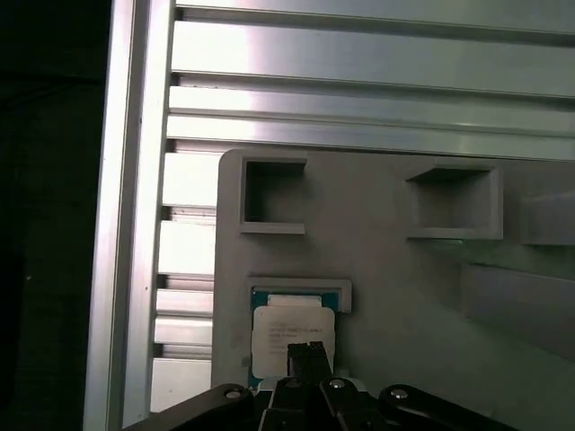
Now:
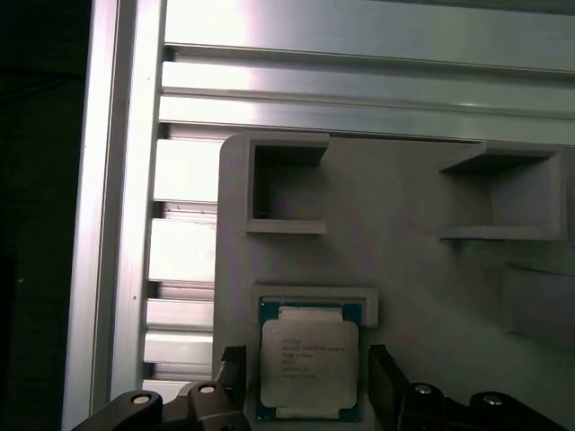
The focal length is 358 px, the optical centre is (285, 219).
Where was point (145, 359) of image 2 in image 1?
[155, 341]
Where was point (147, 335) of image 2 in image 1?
[157, 320]
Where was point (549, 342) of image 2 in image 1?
[492, 324]
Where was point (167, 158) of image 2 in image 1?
[174, 169]
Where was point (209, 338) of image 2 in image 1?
[210, 323]
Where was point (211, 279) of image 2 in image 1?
[211, 272]
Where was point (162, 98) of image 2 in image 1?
[169, 117]
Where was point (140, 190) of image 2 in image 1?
[151, 197]
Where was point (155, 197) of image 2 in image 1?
[164, 203]
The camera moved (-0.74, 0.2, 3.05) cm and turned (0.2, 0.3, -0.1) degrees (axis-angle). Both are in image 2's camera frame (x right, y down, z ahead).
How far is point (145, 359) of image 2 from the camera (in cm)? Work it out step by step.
In image 1: (155, 341)
Lens distortion: small
Corrected for the turn = (155, 341) rotated by (-0.2, -0.3, 0.1) degrees = (153, 342)
Parallax in y = 342 − 359 = -17 px
Pixels from centre = 342 − 219 = 123 px
Depth = (focal length × move down − pixels from centre × move ahead) / parallax = (358 × 0.2 − 123 × 3.05) / (-17) = (71.6 − 375.15) / (-17) = -303.55 / (-17) = 17.9 cm
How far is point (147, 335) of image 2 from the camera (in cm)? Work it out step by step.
In image 1: (157, 320)
Lens distortion: small
Corrected for the turn = (157, 320) rotated by (-0.2, -0.3, 0.1) degrees = (155, 321)
Parallax in y = 321 − 335 = -14 px
Pixels from centre = 321 − 219 = 102 px
Depth = (focal length × move down − pixels from centre × move ahead) / parallax = (358 × 0.2 − 102 × 3.05) / (-14) = (71.6 − 311.1) / (-14) = -239.5 / (-14) = 17.1 cm
